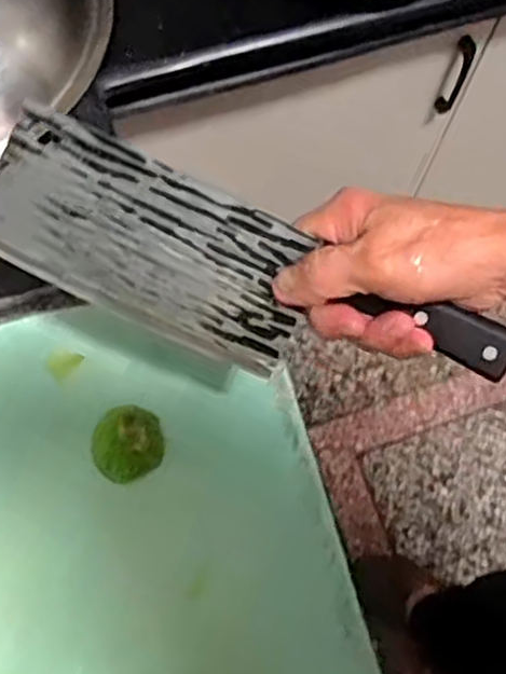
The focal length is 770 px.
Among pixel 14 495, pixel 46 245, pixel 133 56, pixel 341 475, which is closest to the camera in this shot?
pixel 46 245

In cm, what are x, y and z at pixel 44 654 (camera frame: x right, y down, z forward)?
(-11.0, 16.4, 45.1)

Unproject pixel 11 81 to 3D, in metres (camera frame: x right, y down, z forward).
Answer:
(-0.198, -0.208, 0.606)

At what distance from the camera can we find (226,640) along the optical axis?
1.499 feet

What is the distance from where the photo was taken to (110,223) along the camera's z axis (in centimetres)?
40.1

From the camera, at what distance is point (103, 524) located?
472 millimetres

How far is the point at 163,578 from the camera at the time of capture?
467mm

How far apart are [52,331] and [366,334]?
0.206 meters

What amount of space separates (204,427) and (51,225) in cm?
15.8

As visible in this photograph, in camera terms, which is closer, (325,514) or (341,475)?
(325,514)

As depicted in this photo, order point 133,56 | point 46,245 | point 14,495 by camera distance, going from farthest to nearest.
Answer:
point 133,56 → point 14,495 → point 46,245

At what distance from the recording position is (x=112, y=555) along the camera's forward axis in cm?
46.8

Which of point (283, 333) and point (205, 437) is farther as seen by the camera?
point (205, 437)

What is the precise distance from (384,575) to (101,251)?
0.954 metres

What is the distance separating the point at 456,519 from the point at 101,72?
0.947 meters

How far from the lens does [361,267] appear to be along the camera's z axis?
0.364 m

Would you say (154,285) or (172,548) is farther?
(172,548)

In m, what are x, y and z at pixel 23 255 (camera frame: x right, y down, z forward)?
(-0.121, -0.045, 0.410)

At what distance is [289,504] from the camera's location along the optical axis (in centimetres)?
47.5

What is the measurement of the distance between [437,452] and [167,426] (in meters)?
0.877

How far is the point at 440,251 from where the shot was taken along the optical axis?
1.165ft

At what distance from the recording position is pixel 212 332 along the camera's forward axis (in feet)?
1.367

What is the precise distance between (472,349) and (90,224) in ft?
0.688
